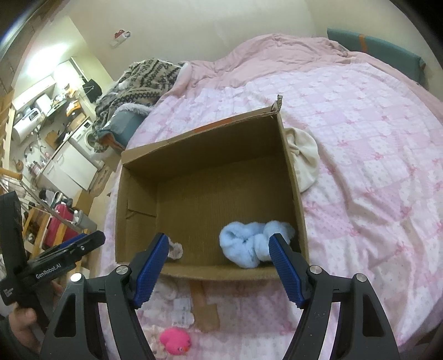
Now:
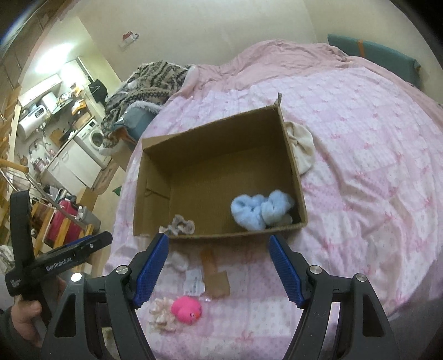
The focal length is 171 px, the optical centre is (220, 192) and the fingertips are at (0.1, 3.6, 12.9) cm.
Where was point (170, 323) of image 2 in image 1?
[160, 351]
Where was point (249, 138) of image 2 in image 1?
[243, 149]
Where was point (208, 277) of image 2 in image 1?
[197, 308]
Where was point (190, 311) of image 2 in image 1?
[178, 344]
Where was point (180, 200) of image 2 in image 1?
[167, 218]
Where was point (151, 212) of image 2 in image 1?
[134, 234]
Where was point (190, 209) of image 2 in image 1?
[178, 229]
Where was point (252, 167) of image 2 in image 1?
[247, 184]
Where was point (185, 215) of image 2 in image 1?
[173, 237]
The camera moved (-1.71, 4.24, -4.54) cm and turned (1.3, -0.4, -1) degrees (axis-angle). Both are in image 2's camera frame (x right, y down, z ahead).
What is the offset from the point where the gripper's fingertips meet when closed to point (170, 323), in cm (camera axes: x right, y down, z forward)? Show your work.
Match in image 1: (160, 351)
Lens distortion: too large to triangulate
Estimated depth ≈ 21.0 cm
Right of the camera ≈ -8.1 cm
Down from the camera ≈ 21.5 cm
From the fingertips = (right, down, depth) − fingertips = (-8.1, 21.5, 21.0) − (0.1, 3.6, 12.9) = (-8.2, 17.9, 8.1) cm
If I closed now, would that point be between the fingertips? no
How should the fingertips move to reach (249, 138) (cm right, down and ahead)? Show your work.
Match in image 1: (243, 149)
Lens distortion: too large to triangulate
Estimated depth ≈ 31.1 cm
Right of the camera ≈ 5.7 cm
Down from the camera ≈ -10.2 cm
From the fingertips = (right, down, depth) − fingertips = (5.7, -10.2, 31.1) − (0.1, 3.6, 12.9) = (5.6, -13.8, 18.2) cm
If I closed now, would that point be between the fingertips? no
